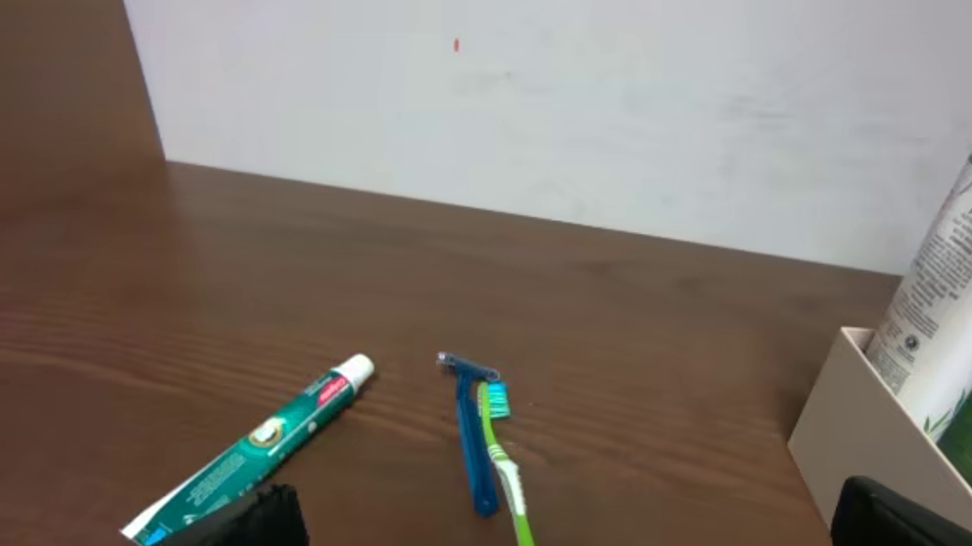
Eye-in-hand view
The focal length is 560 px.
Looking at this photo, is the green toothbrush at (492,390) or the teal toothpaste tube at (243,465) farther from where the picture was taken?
The green toothbrush

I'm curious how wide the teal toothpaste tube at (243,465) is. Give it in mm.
24 millimeters

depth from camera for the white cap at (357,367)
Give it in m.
0.35 meters

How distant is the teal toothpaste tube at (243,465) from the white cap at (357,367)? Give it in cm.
9 centimeters

